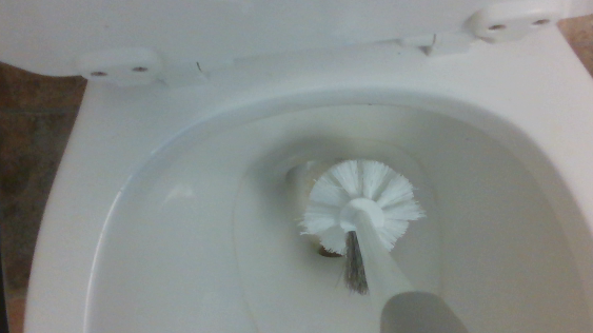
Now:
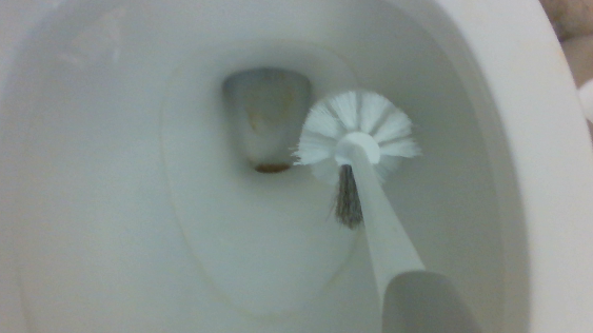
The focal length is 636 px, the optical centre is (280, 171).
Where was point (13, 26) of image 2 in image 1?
[118, 173]
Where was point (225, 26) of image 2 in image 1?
[298, 134]
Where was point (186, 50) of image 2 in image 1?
[259, 155]
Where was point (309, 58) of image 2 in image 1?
[374, 152]
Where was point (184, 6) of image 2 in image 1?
[264, 126]
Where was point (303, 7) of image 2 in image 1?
[377, 118]
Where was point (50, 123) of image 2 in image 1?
[143, 250]
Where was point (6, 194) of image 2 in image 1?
[111, 329]
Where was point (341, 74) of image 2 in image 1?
[408, 168]
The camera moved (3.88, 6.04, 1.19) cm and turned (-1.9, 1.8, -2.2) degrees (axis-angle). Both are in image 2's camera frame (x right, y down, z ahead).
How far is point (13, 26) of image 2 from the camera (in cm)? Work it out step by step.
Match in image 1: (118, 173)
Lens distortion: small
Without the rotation = (118, 173) rotated by (1.9, -1.8, 2.2) degrees = (97, 145)
Shift in y = 145 − 26 = 119 px
Pixels from centre = 145 − 171 = -26 px
Depth = (focal length × move down − pixels from centre × move ahead) / shift = (636 × 6.04 − (-26) × 1.19) / 119 = (3841.44 − (-30.94)) / 119 = 3872.38 / 119 = 32.5 cm
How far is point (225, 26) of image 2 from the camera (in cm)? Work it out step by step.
Match in image 1: (298, 134)
Lens distortion: small
Without the rotation = (298, 134) rotated by (1.9, -1.8, 2.2) degrees = (280, 113)
Shift in y = 113 − 26 = 87 px
Pixels from centre = 113 − 171 = -58 px
Depth = (focal length × move down − pixels from centre × move ahead) / shift = (636 × 6.04 − (-58) × 1.19) / 87 = (3841.44 − (-69.02)) / 87 = 3910.46 / 87 = 44.9 cm
